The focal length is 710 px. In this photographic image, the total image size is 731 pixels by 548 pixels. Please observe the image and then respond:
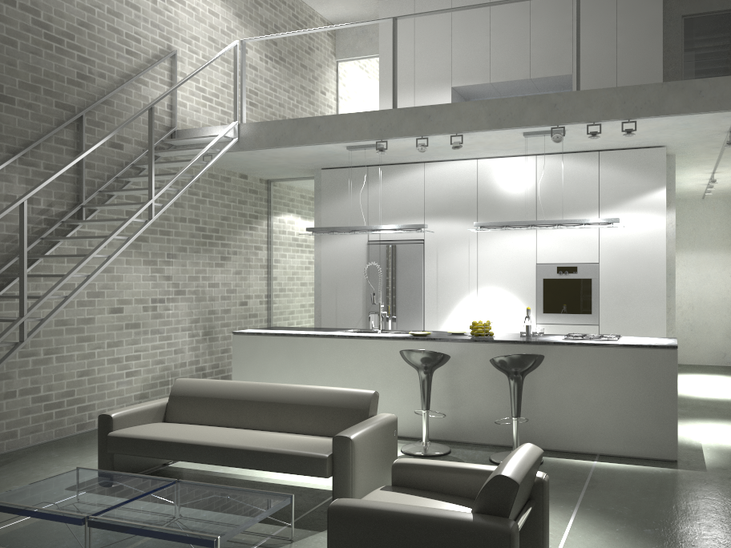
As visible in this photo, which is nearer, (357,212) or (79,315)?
(79,315)

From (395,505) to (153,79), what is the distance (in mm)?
6526

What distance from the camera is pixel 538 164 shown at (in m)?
8.23

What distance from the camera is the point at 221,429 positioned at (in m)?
5.38

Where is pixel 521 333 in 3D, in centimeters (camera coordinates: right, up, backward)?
(156, -60, -706)

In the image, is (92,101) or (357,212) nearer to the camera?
(92,101)

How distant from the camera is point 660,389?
5939mm

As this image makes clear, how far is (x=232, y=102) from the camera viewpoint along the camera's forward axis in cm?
959

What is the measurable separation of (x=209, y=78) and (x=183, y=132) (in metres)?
1.14

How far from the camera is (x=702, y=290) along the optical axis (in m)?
12.7

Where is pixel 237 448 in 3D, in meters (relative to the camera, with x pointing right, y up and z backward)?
(-0.86, -1.17, -4.78)

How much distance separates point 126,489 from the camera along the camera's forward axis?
433 centimetres

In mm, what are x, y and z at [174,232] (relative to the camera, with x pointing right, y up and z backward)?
(-2264, 489, -8478)

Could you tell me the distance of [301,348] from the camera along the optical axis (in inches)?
287

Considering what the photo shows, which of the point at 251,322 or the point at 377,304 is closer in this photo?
the point at 377,304

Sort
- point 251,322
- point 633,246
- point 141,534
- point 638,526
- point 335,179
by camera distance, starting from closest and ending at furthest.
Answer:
point 141,534 → point 638,526 → point 633,246 → point 335,179 → point 251,322

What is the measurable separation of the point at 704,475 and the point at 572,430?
3.67 feet

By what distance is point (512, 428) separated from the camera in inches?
253

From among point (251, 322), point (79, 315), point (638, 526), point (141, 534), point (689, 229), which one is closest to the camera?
point (141, 534)

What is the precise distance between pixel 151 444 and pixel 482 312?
4.56m

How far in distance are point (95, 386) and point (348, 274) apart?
3351 millimetres

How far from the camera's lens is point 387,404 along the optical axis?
6.92m

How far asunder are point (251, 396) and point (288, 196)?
16.9 feet
